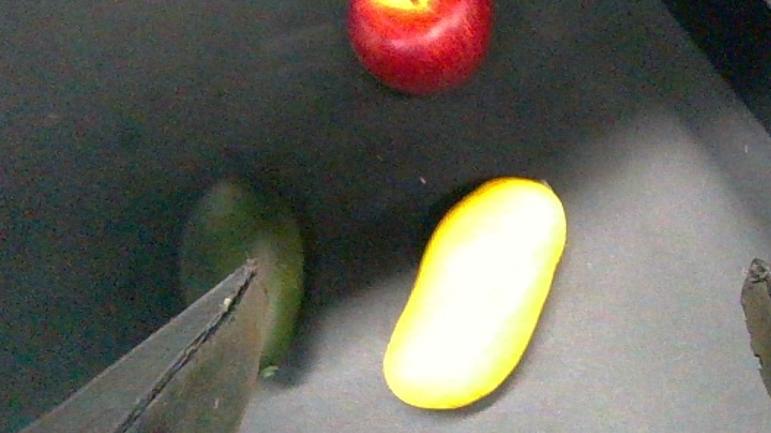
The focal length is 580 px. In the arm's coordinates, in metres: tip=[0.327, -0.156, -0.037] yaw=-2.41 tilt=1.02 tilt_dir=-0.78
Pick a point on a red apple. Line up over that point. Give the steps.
Red apple: pixel (417, 18)
Going straight down, the gripper lands at: (498, 389)
Gap right in the picture: about -0.037 m
Gap up in the picture: about 0.174 m
Picture right, in the arm's axes = (cos(yaw), sin(yaw)) = (cos(-2.41), sin(-2.41)) = (-0.744, -0.668)
Picture up, in the arm's axes = (-sin(yaw), cos(yaw)) = (0.668, -0.744)
Move = gap right * picture right + gap up * picture up = -0.037 * (-0.744, -0.668) + 0.174 * (0.668, -0.744) = (0.144, -0.105) m
Target = tip + move = (0.327, -0.156) + (0.144, -0.105) = (0.471, -0.261) m
Distance to move = sqrt(0.144^2 + (-0.105)^2) = 0.178 m
Already lined up (within 0.02 m)? 0.178 >= 0.02, so no
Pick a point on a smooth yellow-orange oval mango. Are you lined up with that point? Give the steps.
Smooth yellow-orange oval mango: pixel (480, 290)
Going straight down, the gripper lands at: (498, 389)
Gap right in the picture: about -0.007 m
Gap up in the picture: about 0.039 m
Picture right, in the arm's axes = (cos(yaw), sin(yaw)) = (cos(-2.41), sin(-2.41)) = (-0.744, -0.668)
Picture up, in the arm's axes = (-sin(yaw), cos(yaw)) = (0.668, -0.744)
Move = gap right * picture right + gap up * picture up = -0.007 * (-0.744, -0.668) + 0.039 * (0.668, -0.744) = (0.031, -0.024) m
Target = tip + move = (0.327, -0.156) + (0.031, -0.024) = (0.358, -0.180) m
Distance to move = sqrt(0.031^2 + (-0.024)^2) = 0.039 m
Lined up (within 0.02 m)? 0.039 >= 0.02, so no
